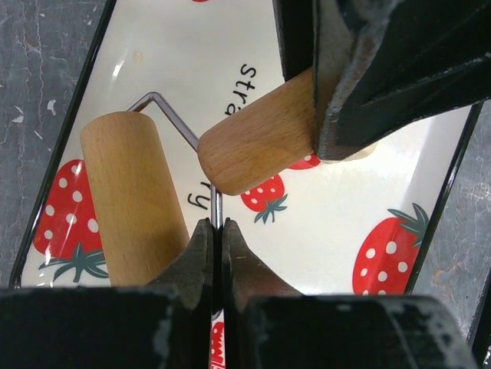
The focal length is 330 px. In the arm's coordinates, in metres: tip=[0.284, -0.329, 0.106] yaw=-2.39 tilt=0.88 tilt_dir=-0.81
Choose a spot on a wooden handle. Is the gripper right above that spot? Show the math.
Wooden handle: pixel (143, 231)
Going straight down, the gripper lands at: (221, 210)
Error right in the image ≈ -0.033 m
Error up in the image ≈ 0.000 m
Image right, in the arm's axes = (cos(yaw), sin(yaw)) = (cos(-2.39), sin(-2.39)) = (-0.731, -0.683)
Image up, in the arm's axes = (-sin(yaw), cos(yaw)) = (0.683, -0.731)
Move = error right * image right + error up * image up = -0.033 * (-0.731, -0.683) + 0.000 * (0.683, -0.731) = (0.024, 0.023) m
Target = tip + move = (0.284, -0.329) + (0.024, 0.023) = (0.308, -0.306) m
Distance to move = sqrt(0.024^2 + 0.023^2) = 0.033 m
Lined up (within 0.02 m)? 0.033 >= 0.02, so no
